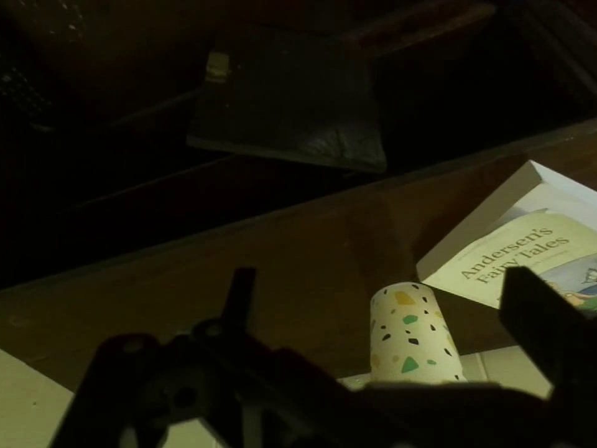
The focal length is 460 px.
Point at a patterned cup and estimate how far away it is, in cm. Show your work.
Location: (415, 336)
Opposite edges: (370, 332), (449, 333)
Size in the image = sqrt((449 - 370)^2 + (333 - 332)^2) = 79 px
Real size: about 6.4 cm
Distance = focal length * real size / size in the image = 460 * 6.4 / 79 = 37.3 cm
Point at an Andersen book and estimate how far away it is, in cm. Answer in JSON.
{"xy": [569, 237], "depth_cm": 31.7}
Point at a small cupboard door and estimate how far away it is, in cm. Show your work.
Location: (295, 106)
Opposite edges: (204, 83), (378, 107)
Size in the image = sqrt((378 - 204)^2 + (107 - 83)^2) = 176 px
Real size: about 15.0 cm
Distance = focal length * real size / size in the image = 460 * 15.0 / 176 = 39.2 cm
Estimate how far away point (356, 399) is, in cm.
8.3
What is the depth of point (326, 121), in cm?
37.2
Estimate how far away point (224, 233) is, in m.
0.362
